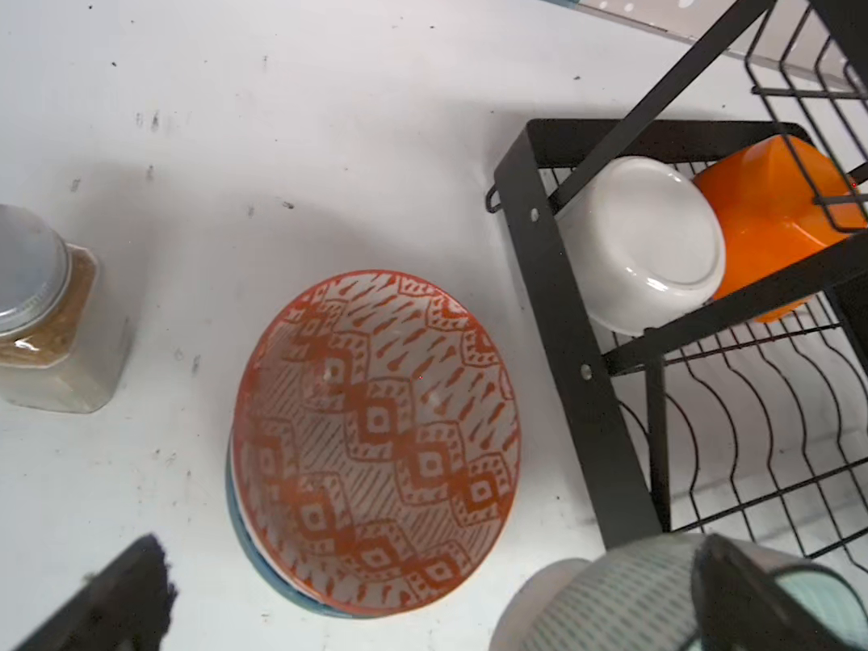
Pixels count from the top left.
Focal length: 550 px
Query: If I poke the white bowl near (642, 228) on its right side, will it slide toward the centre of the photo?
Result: yes
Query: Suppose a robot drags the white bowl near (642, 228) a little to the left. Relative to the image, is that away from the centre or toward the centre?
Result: toward the centre
